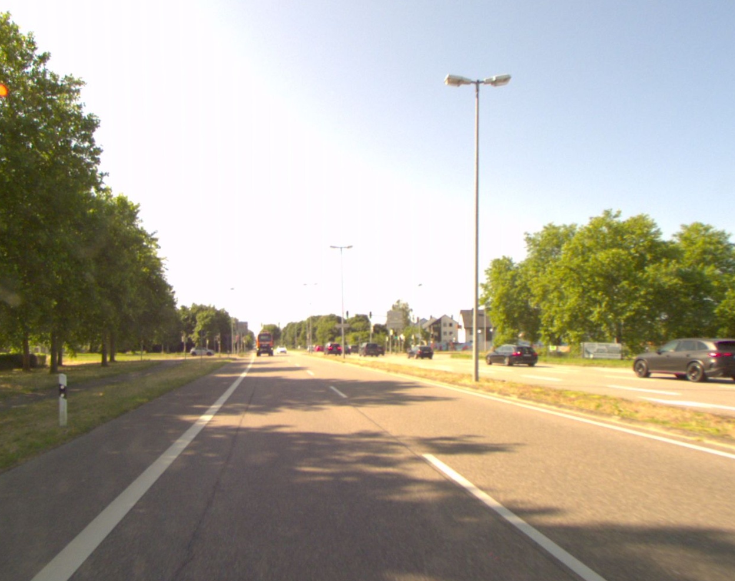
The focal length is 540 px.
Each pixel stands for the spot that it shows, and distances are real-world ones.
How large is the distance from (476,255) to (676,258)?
142 ft

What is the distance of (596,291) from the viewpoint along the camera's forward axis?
53433 mm

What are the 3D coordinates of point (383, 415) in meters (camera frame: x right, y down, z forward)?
(0.27, 2.82, 12.06)

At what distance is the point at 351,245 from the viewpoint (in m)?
49.4

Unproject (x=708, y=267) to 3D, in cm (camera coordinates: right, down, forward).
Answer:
(3421, -184, 6306)

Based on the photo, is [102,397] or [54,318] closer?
[102,397]

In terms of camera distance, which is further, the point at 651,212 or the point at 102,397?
the point at 651,212

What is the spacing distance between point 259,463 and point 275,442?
4.91ft

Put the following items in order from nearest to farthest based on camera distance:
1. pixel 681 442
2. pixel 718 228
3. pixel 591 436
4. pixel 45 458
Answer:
1. pixel 45 458
2. pixel 681 442
3. pixel 591 436
4. pixel 718 228

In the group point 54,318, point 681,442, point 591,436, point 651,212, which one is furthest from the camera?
point 651,212

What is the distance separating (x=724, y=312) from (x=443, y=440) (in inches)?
2472

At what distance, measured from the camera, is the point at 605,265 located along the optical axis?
177 feet

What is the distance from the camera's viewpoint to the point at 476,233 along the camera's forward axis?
19.1 m

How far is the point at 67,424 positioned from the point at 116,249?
1640cm

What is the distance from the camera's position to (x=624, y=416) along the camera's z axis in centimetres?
1116

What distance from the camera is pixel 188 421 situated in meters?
11.2

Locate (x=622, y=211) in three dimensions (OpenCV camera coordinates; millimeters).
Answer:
(23771, -7181, 58160)

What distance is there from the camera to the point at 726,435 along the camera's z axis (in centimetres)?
910

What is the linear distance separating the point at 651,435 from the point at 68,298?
74.3 feet

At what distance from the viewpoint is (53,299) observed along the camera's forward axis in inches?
832

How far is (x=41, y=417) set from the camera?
1158cm

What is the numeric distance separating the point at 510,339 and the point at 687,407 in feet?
184

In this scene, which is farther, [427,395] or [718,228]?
[718,228]
